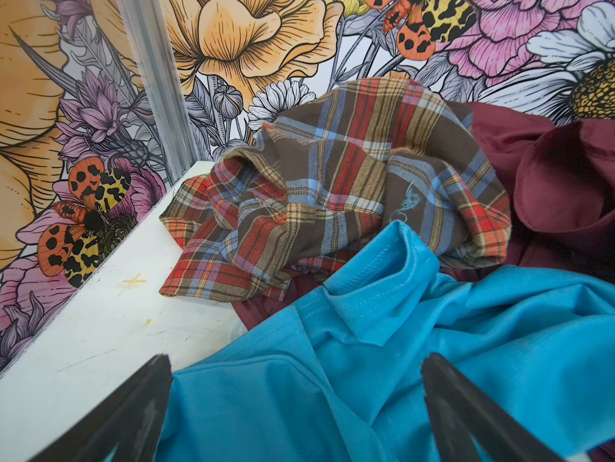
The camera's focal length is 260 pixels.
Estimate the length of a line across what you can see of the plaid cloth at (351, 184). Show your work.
Actual size ~ 33.8 cm
Opposite edges: (161, 215), (488, 162)
Apparent size = sqrt((488 - 161)**2 + (215 - 162)**2) = 331 px
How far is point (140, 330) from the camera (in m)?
0.224
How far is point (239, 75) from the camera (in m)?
0.406
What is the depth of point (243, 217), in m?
0.199
